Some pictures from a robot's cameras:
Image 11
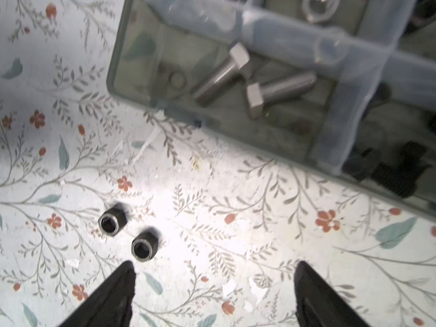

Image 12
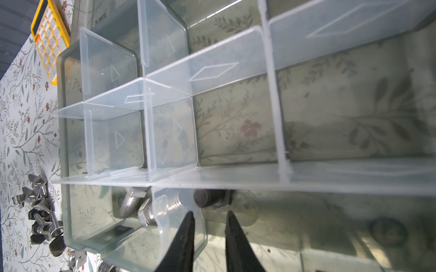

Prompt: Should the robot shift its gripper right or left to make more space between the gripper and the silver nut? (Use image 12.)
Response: Right.

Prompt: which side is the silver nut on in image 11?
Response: Right.

